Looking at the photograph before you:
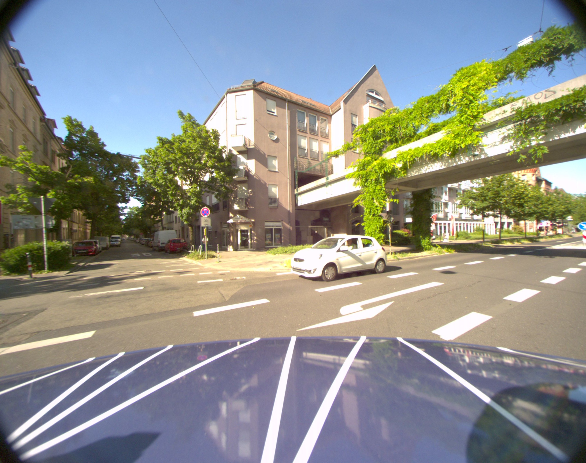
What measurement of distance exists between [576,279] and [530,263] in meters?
4.06

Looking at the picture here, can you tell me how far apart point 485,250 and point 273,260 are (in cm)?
1948

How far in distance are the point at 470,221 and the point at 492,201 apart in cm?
2824

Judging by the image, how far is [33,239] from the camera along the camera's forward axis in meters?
20.5

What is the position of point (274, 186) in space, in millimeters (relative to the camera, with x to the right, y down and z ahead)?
(-1890, -4604, 20205)

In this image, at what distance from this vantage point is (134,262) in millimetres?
13945

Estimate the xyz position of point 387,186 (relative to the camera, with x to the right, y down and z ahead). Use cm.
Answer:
(566, -283, 1245)

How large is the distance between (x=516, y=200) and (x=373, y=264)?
26.6m

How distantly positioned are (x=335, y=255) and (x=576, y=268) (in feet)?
37.1

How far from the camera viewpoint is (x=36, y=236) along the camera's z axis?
70.1ft

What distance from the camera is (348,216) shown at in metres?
22.4

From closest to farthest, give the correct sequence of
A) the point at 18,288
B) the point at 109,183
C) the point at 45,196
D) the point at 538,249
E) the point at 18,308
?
the point at 18,308 → the point at 18,288 → the point at 45,196 → the point at 538,249 → the point at 109,183

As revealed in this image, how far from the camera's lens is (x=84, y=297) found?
5746 mm

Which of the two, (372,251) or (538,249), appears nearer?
(372,251)

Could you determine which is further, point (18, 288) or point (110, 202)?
point (110, 202)

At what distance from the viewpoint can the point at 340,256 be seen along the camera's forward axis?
6.95 metres

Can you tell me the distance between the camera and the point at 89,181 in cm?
1300

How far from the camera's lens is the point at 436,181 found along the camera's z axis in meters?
13.4

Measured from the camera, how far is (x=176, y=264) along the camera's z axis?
12.5 m

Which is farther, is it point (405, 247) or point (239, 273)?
point (405, 247)

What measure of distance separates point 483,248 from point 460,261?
1067cm

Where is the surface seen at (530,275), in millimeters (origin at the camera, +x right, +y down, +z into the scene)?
(8884, 1560, 7719)

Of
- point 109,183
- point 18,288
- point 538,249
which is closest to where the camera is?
point 18,288
